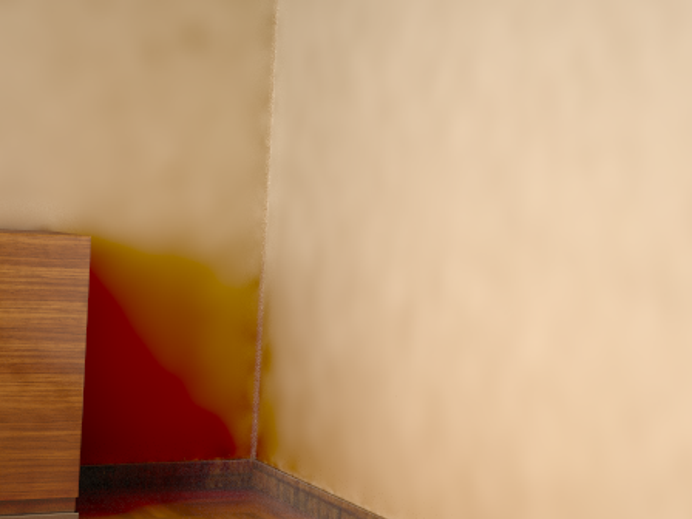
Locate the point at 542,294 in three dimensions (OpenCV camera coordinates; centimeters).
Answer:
(50, 9, 346)

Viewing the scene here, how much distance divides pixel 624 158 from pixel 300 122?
5.80 ft

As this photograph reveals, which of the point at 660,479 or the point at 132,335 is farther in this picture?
the point at 132,335

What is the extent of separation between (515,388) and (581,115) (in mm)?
733

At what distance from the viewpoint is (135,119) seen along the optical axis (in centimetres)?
472

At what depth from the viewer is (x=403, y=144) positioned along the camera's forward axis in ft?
13.4

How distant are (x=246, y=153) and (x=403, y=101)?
0.97 metres

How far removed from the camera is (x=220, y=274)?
4.90 metres

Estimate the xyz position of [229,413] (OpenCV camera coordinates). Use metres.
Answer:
(-0.42, 0.55, 4.94)

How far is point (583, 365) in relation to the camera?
3309mm

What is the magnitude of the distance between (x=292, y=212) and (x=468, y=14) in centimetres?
122

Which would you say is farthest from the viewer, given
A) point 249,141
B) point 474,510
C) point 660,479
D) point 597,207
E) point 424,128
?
point 249,141

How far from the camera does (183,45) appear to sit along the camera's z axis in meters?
4.78

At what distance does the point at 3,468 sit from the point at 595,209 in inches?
78.3

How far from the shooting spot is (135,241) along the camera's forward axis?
4.74 m

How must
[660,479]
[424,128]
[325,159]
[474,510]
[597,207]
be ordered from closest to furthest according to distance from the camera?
[660,479] < [597,207] < [474,510] < [424,128] < [325,159]

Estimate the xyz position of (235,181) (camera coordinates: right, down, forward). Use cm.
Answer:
(-40, -28, 491)

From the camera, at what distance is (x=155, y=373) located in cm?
480

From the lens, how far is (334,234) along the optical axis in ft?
14.7

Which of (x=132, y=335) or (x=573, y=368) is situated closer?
(x=573, y=368)

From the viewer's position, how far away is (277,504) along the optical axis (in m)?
4.70

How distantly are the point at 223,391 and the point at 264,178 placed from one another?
2.58 feet

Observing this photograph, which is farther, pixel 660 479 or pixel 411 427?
pixel 411 427
